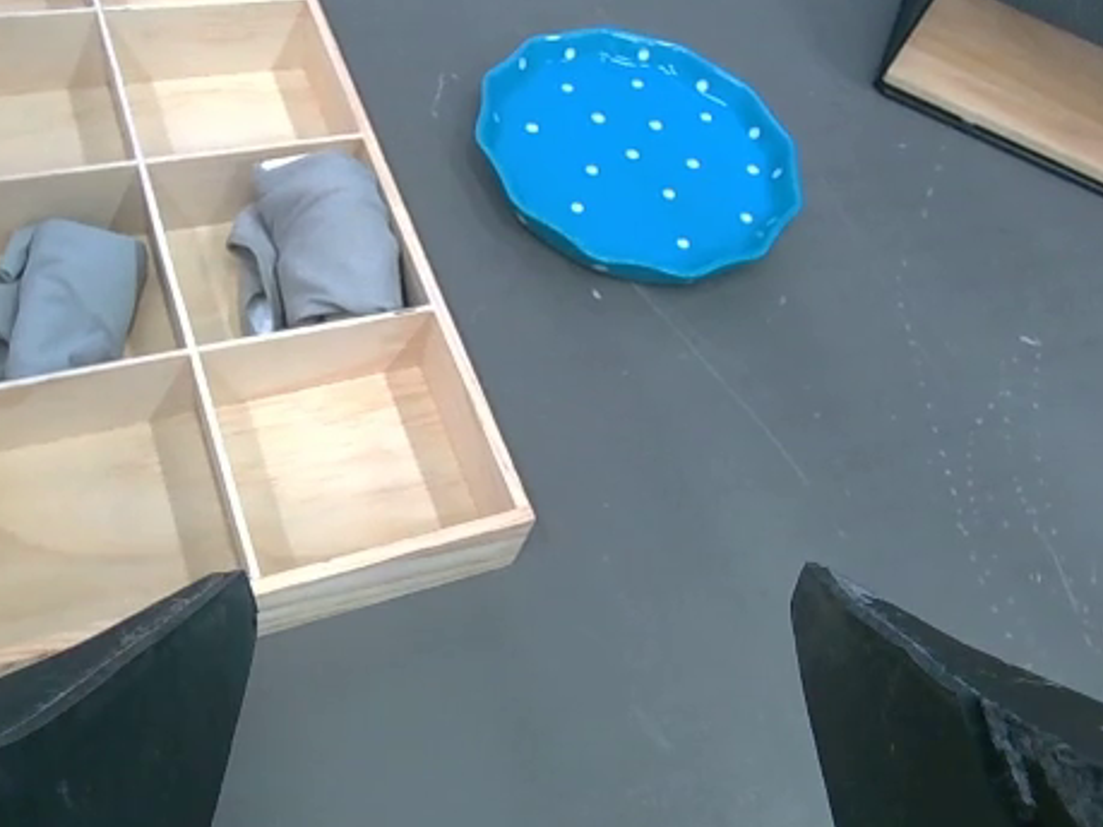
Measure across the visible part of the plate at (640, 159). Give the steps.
Physical size ≈ 19.5 cm
Edges: (484, 80), (782, 229)
Apparent size = √((782 − 484)² + (229 − 80)²) = 333 px
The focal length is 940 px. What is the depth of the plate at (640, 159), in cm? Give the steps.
Depth = focal length × physical size / apparent size = 940 × 19.5 / 333 = 55.0 cm
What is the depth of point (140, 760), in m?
0.11
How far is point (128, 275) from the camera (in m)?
0.42
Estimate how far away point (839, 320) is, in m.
0.54
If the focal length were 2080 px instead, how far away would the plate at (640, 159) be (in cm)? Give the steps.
Depth = focal length × physical size / apparent size = 2080 × 19.5 / 333 = 121.8 cm
